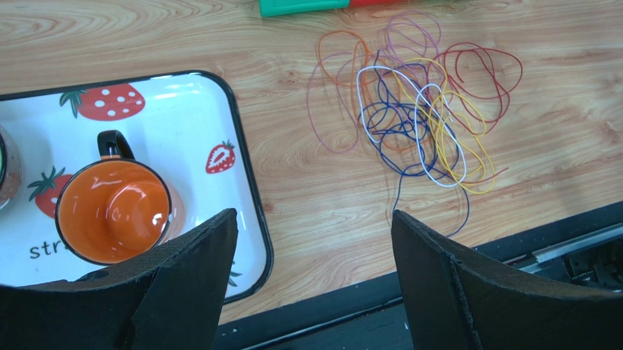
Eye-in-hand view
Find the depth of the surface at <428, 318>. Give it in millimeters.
I'd say 100 millimeters.
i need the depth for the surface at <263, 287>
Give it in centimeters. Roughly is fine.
36 centimeters.
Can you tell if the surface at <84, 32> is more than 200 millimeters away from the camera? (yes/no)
yes
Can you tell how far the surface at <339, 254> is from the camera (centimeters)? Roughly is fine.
The depth is 39 centimeters.
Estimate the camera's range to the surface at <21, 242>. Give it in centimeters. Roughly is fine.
Approximately 31 centimeters.
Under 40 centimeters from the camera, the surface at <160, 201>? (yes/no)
yes
